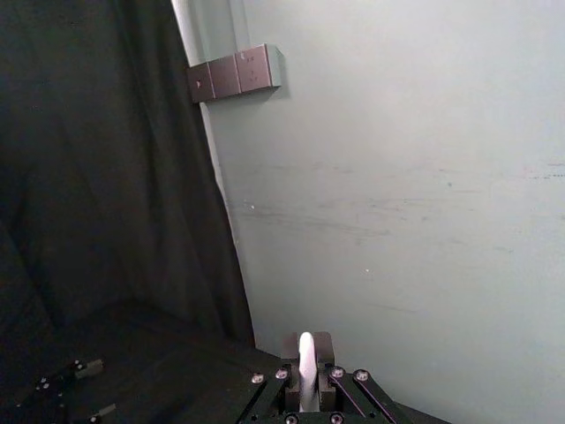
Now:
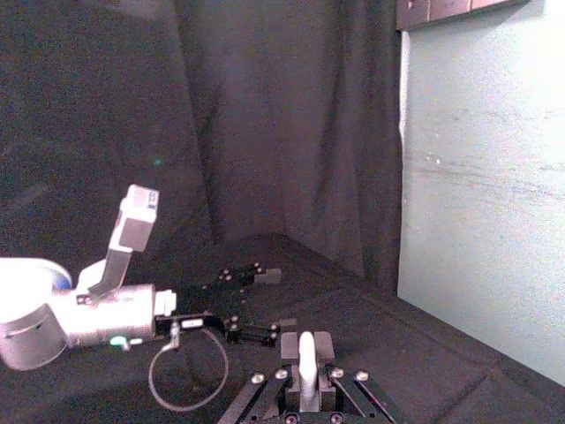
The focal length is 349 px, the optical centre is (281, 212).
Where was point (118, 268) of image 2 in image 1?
out of view
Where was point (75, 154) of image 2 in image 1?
out of view
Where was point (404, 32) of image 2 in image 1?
[202, 103]
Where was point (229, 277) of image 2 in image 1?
[46, 385]
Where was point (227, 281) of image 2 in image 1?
[44, 390]
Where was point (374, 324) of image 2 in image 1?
[206, 373]
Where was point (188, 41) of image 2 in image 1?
out of view
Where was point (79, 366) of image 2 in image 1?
out of view
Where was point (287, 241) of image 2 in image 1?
[133, 305]
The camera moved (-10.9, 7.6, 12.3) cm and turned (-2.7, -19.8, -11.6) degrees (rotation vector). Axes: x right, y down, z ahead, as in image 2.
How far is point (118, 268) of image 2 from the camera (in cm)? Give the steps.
Match in image 1: out of view, so can't triangulate
Depth ≈ 31.9 cm
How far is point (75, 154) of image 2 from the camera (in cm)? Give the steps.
Match in image 1: out of view, so can't triangulate
Depth ≈ 69.7 cm
